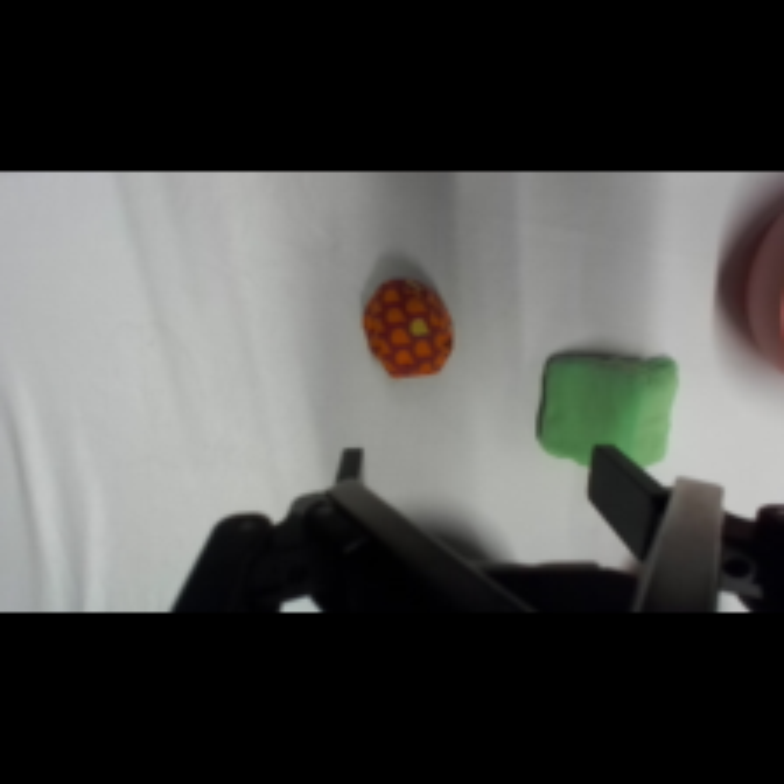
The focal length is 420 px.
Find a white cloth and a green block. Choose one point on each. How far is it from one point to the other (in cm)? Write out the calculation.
White cloth: at (180, 355), depth ≈ 33.0 cm
Green block: at (589, 400), depth ≈ 31.0 cm
Difference across the image ≈ 31.2 cm
Depth difference = 33.0 − 31.0 = 2.0 cm
Total distance = √(difference across the image² + depth difference²) = √(31.2² + 2.0²) = 31.3 cm
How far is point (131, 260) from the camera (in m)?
0.310
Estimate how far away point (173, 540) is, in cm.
37.6
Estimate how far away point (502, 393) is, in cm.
34.0
